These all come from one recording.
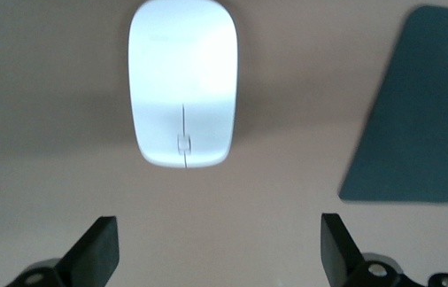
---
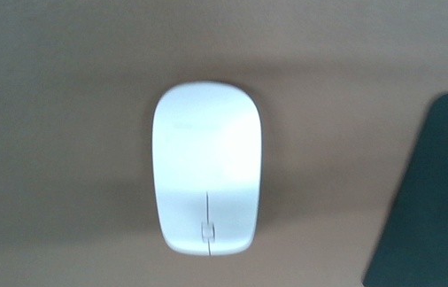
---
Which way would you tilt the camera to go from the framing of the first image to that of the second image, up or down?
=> Up
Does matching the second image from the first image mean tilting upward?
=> Yes
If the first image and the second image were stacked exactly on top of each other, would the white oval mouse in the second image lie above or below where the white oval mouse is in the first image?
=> Below
